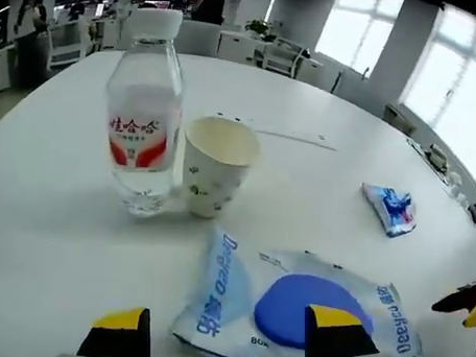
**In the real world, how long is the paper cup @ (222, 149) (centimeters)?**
9.2 cm

